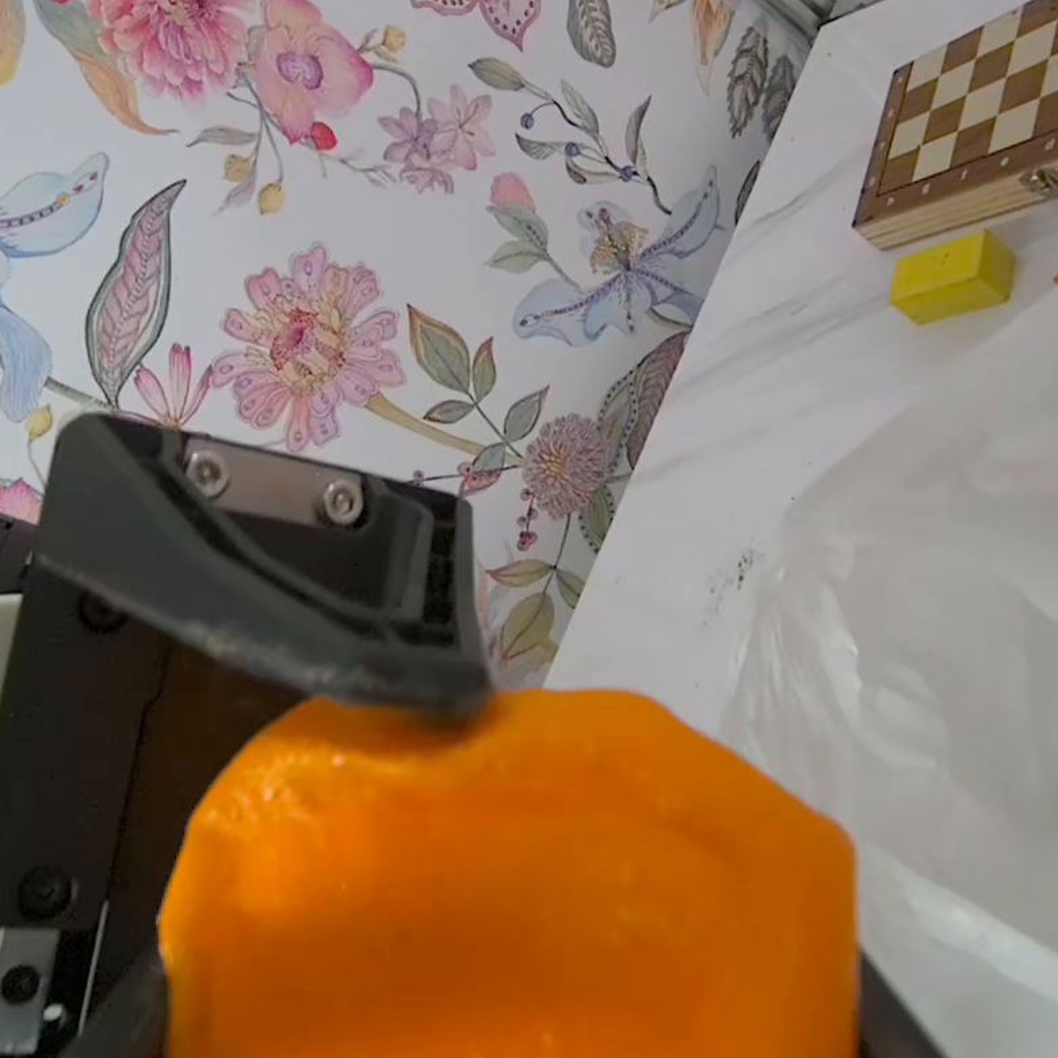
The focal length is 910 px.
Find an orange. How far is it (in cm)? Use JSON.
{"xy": [507, 939], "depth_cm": 7.7}
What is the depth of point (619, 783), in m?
0.081
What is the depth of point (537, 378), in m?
0.811
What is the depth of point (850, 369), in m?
0.607
